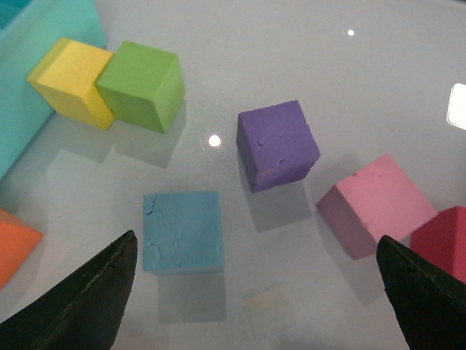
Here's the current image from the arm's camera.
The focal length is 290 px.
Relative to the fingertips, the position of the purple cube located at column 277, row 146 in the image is higher.
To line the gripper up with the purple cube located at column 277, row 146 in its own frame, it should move 3 cm right and 3 cm down.
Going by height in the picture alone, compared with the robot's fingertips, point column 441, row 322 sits lower.
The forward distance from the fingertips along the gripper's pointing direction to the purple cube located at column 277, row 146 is 15 cm.
